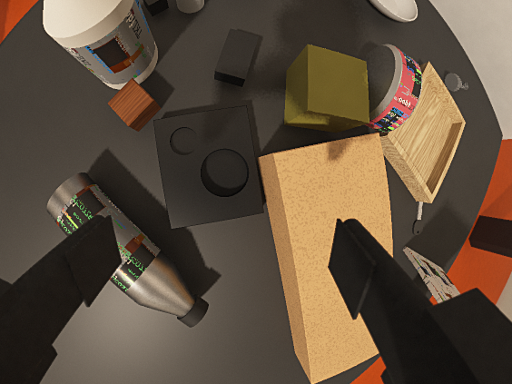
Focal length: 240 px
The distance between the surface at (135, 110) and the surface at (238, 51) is 0.10 m.
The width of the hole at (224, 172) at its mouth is 0.04 m.
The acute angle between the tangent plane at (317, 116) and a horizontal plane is 89 degrees.
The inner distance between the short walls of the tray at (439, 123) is 0.14 m.
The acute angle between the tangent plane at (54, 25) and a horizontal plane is 57 degrees.
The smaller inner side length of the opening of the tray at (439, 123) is 0.10 m.
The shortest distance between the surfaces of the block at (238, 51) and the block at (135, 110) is 0.06 m.
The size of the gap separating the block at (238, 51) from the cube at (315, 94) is 0.04 m.
